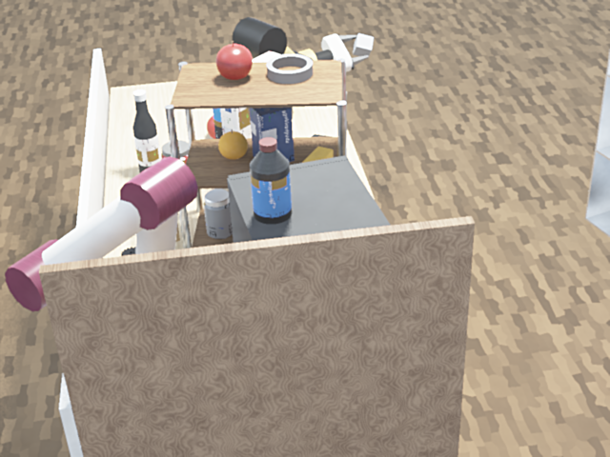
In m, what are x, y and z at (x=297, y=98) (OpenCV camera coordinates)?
(-0.014, -0.263, 1.939)

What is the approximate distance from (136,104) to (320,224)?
0.835 metres

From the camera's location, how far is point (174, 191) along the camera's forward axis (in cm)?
164.1

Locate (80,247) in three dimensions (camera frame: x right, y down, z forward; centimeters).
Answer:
(-39.3, 3.3, 167.8)

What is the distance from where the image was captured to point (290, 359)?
5.279 ft

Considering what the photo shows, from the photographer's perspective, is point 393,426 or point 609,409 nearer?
point 393,426

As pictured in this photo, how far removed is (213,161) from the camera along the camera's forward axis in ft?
6.954

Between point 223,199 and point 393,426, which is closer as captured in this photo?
point 393,426

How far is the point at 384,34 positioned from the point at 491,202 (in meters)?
1.586

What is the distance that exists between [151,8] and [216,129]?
9.794ft

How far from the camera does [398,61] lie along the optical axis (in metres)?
4.468

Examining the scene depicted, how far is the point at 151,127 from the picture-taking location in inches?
93.56

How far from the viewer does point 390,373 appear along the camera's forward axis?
5.446ft

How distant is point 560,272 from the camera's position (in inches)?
121.00

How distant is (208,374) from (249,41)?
117.3 cm

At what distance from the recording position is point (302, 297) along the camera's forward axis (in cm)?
154.0

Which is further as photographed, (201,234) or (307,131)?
(307,131)
